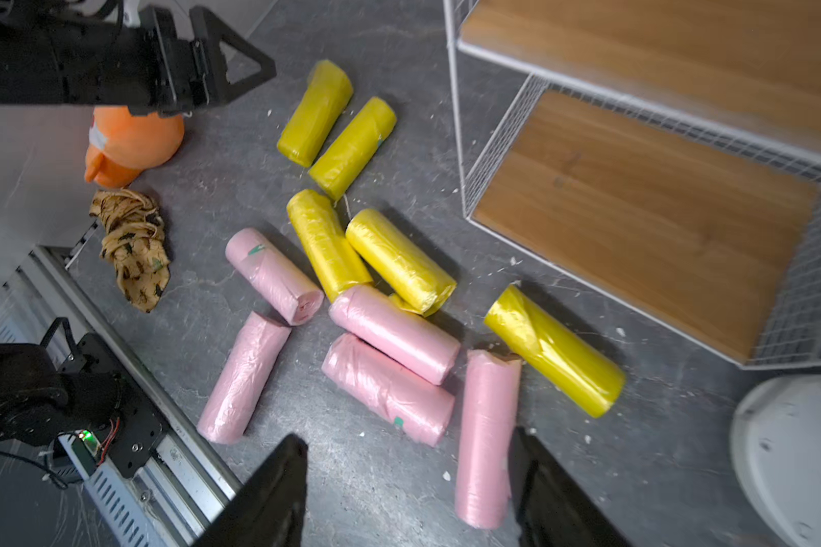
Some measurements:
Would the lone yellow roll @ [553, 353] be close enough for the gripper fingertips to reach if they can move at most 4 in in a straight line? Reply YES or NO.
=> NO
Horizontally in the frame, is the hand to the right or left of the pink roll @ [487, 433]?
=> left
If the gripper travels 3 in the way it's pointing, do its fingertips stop short of the point level with the pink roll @ [487, 433]? Reply YES or NO.
=> YES
